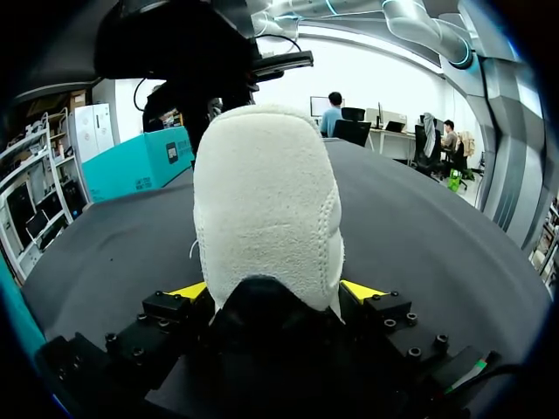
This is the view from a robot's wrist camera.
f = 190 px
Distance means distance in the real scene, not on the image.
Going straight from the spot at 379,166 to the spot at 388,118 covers 337.9 cm.
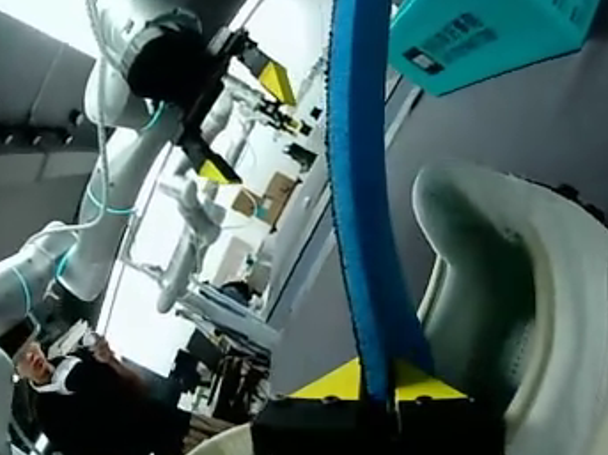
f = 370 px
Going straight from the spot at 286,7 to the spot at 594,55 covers 497.5 cm.
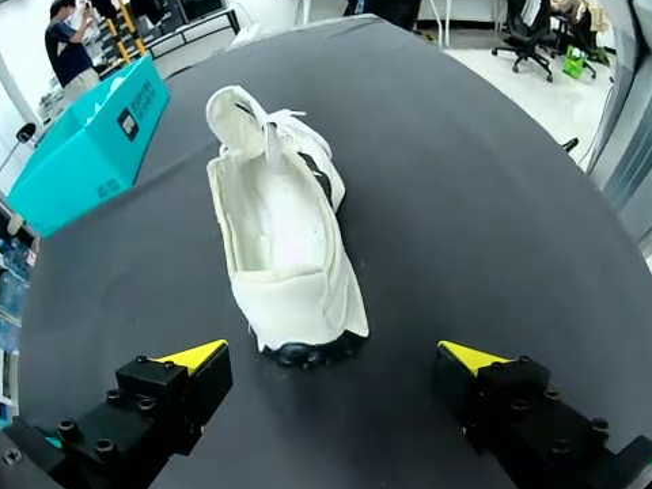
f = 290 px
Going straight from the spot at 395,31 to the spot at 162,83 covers 62.1 cm.
